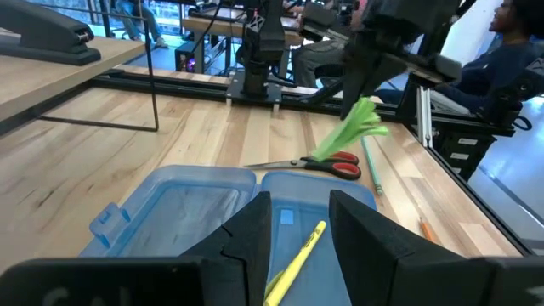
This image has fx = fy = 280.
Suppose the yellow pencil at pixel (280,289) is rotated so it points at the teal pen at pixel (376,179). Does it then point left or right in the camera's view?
right
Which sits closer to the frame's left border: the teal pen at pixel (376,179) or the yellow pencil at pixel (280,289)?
the yellow pencil
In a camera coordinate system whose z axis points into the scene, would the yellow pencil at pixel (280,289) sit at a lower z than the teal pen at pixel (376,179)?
yes
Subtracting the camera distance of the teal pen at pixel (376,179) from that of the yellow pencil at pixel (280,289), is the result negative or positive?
negative
